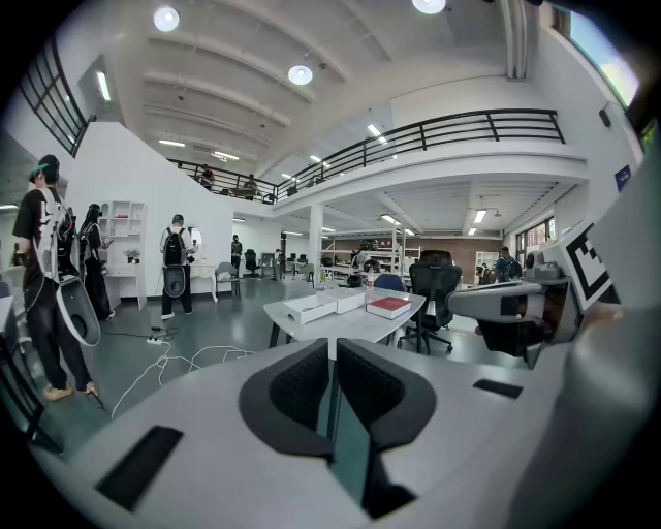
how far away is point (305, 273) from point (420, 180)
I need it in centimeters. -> 304.5 cm
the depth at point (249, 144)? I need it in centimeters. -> 569.4 cm
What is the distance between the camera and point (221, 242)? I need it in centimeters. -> 317.8 cm
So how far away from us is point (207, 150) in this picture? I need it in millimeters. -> 4949 mm
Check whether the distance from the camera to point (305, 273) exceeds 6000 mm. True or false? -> false
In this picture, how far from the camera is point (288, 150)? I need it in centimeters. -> 510.7 cm
